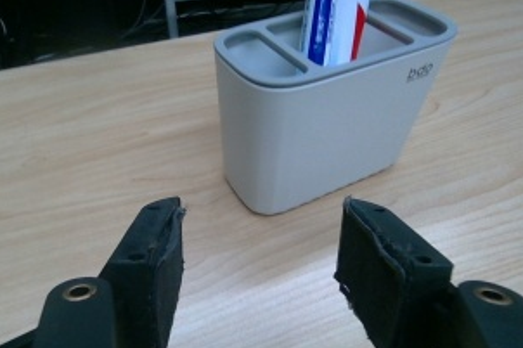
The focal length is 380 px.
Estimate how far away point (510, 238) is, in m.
0.267
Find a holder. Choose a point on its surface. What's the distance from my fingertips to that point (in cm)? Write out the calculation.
Where the fingertips would meet: pixel (257, 231), depth ≈ 11.4 cm
Holder: pixel (331, 118), depth ≈ 22.8 cm
Ahead = object depth - fingertip depth = 22.8 - 11.4 = 11.4 cm
Right of the fingertips ≈ 5.5 cm
Down from the fingertips ≈ -6.1 cm
Distance = √(ahead² + right² + down²) = √(11.4² + 5.5² + (-6.1)²) = 14.1 cm
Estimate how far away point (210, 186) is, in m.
0.306
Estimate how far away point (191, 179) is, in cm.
31.2
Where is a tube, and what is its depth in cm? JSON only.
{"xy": [333, 25], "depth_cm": 23.4}
